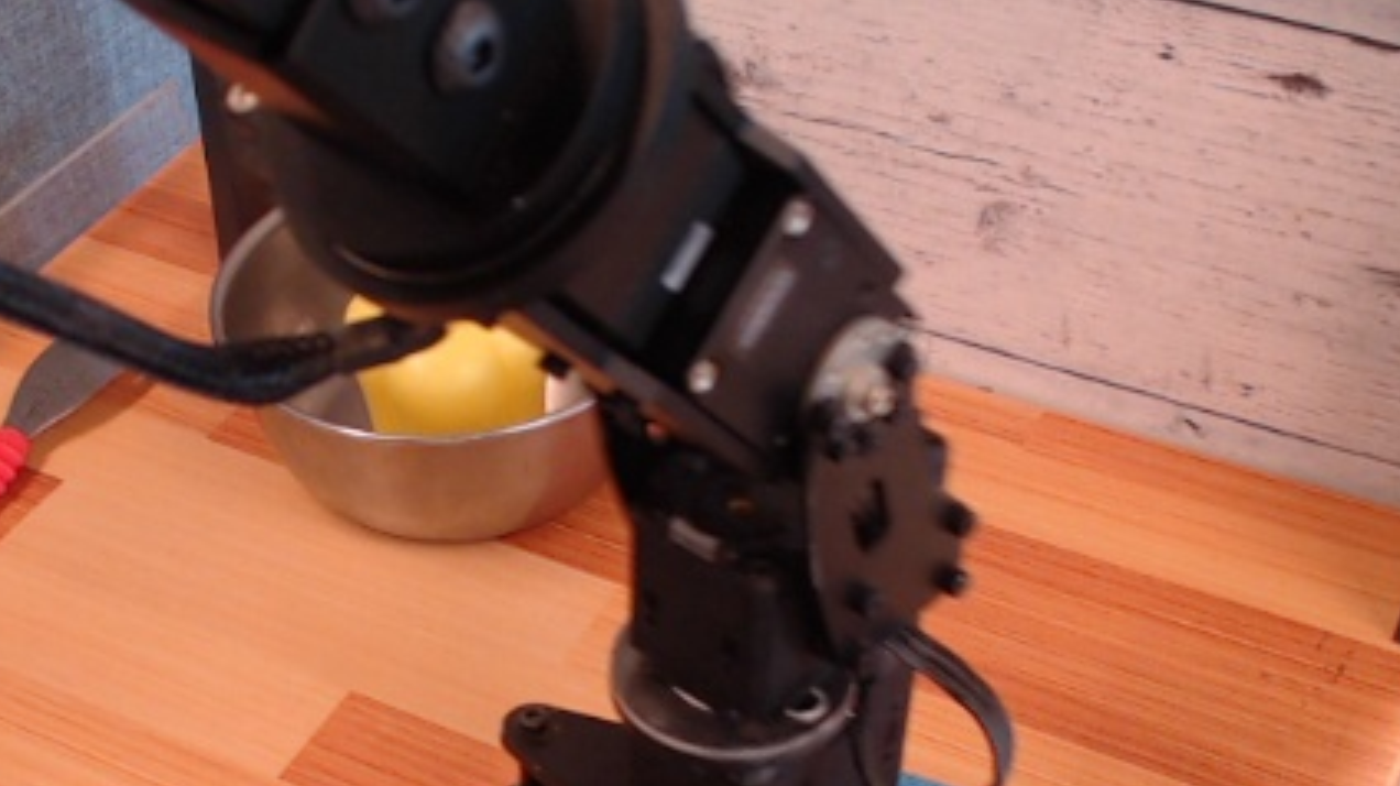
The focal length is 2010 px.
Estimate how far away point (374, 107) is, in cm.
19.1
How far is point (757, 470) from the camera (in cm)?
30.9
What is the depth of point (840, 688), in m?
0.32
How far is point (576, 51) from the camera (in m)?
0.20
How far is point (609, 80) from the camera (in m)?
0.20
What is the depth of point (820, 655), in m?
0.32
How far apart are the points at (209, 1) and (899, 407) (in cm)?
12.7
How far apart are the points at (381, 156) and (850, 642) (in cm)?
13.5
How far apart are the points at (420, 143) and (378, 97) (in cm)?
0.8
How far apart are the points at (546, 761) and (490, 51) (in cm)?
19.2
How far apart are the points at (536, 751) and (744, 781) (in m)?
0.06
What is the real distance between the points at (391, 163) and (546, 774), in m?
0.19
